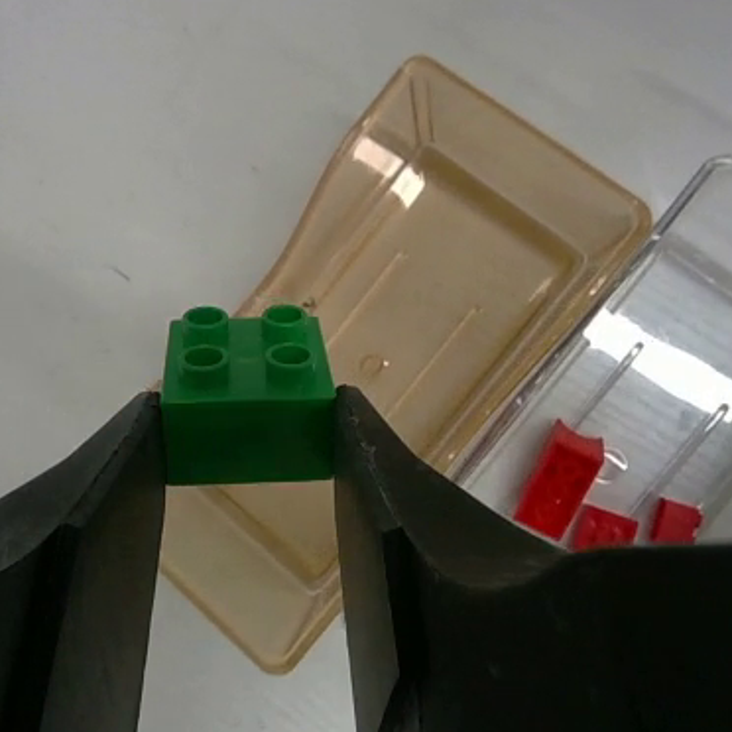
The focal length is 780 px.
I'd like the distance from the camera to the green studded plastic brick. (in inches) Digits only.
5.6
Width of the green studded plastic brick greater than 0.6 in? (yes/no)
Yes.
